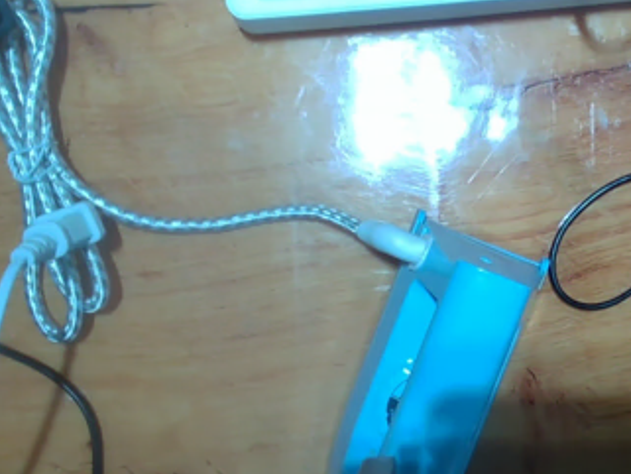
From the camera, how far is the spot at pixel <287, 288>?
43.2 centimeters

Guess how far the spot at pixel <508, 272> is from the lens.
34.7 centimeters

how far the spot at pixel <462, 447> from the spot at pixel <14, 59>
27.5 centimeters

What distance separates the spot at pixel <508, 272> from the spot at pixel <368, 113>?
11.9 centimeters

What's the depth of the spot at pixel <14, 59> in this frame?
44.0 centimeters

How far is the spot at pixel <382, 229> from me, looking through this camera?
38.2 centimeters

How big is the depth gap between the spot at pixel <185, 30> and the spot at pixel <462, 447>?
10.3 centimeters

